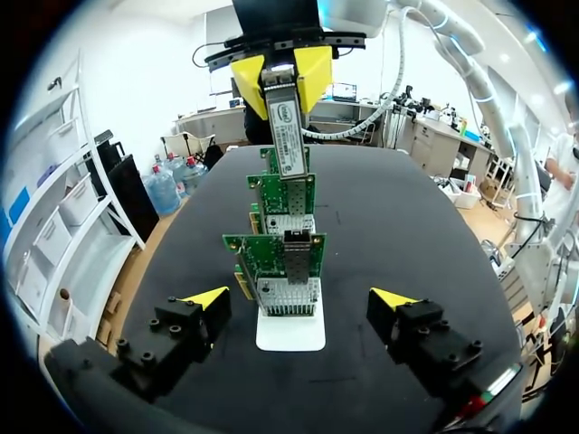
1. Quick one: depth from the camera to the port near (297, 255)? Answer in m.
0.110
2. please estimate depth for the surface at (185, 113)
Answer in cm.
214.8
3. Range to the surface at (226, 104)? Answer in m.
2.256
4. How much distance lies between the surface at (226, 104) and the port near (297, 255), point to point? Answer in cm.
294.6
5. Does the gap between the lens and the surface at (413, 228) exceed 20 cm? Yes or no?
yes
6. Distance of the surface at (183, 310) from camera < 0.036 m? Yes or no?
no
